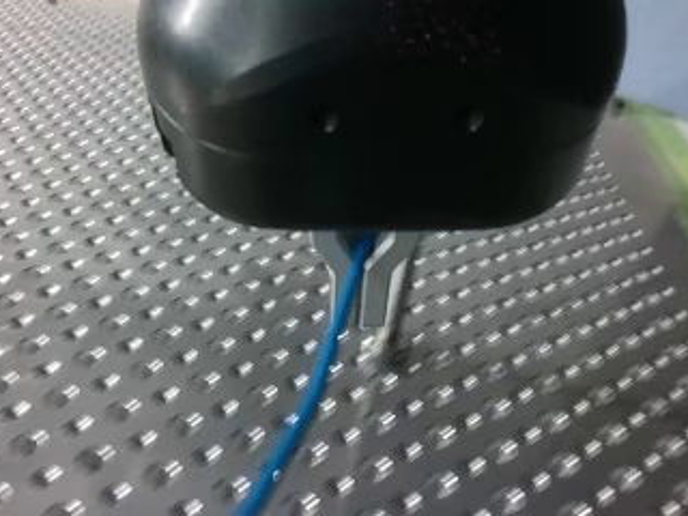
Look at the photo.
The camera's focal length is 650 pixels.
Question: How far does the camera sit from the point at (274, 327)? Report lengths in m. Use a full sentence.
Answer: From the lens, the point at (274, 327) is about 0.252 m away.

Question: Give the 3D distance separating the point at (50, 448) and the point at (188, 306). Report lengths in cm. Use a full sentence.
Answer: As the crow flies, the point at (50, 448) to the point at (188, 306) is 8.3 cm.

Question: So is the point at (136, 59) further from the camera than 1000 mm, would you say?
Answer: Nope

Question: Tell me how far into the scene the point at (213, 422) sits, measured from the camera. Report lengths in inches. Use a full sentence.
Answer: The point at (213, 422) sits 8.0 in from the camera.

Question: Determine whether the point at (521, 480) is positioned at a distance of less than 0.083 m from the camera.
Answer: Nope

